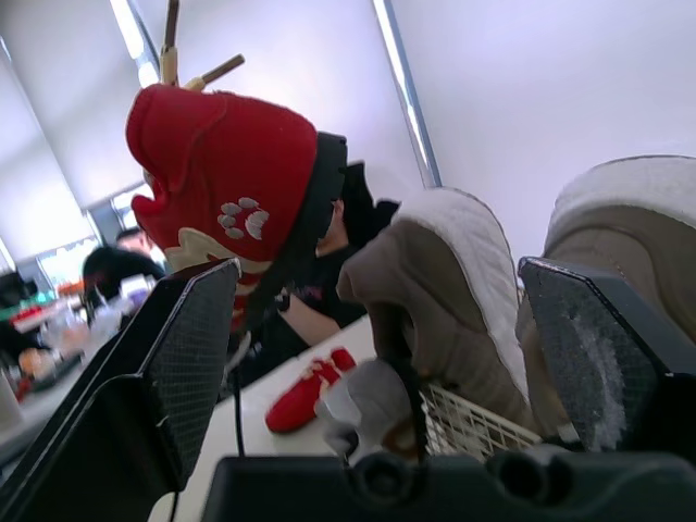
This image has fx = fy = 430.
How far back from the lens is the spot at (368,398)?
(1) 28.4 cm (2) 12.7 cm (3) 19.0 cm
1
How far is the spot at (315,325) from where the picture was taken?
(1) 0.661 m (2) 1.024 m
2
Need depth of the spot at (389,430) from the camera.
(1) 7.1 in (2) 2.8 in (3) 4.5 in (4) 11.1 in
4
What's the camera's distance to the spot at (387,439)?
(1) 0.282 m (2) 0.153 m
1
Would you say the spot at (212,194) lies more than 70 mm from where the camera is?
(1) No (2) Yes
2
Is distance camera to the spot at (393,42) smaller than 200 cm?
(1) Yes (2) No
1
